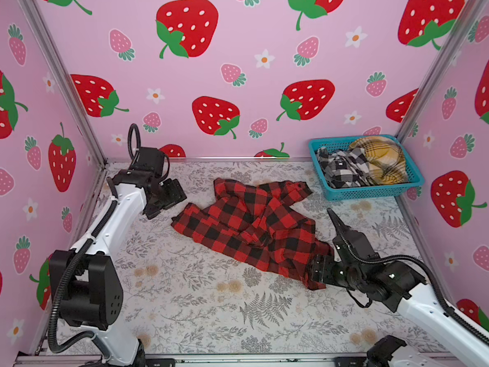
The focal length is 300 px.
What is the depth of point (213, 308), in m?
0.862
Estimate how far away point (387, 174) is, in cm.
107.9
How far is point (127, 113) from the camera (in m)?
1.107
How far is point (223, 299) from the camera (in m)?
0.882
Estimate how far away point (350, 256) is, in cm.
61.6
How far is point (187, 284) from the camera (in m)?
0.907
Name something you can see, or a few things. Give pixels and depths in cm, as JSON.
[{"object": "black white plaid shirt", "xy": [342, 169], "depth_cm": 106.6}, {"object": "yellow plaid shirt", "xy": [388, 163], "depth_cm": 109.1}, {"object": "teal plastic basket", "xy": [353, 167], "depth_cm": 108.3}]
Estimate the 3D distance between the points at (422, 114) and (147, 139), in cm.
102.0
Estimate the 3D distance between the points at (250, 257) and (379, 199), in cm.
53.6
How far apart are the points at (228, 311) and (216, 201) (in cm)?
38.2
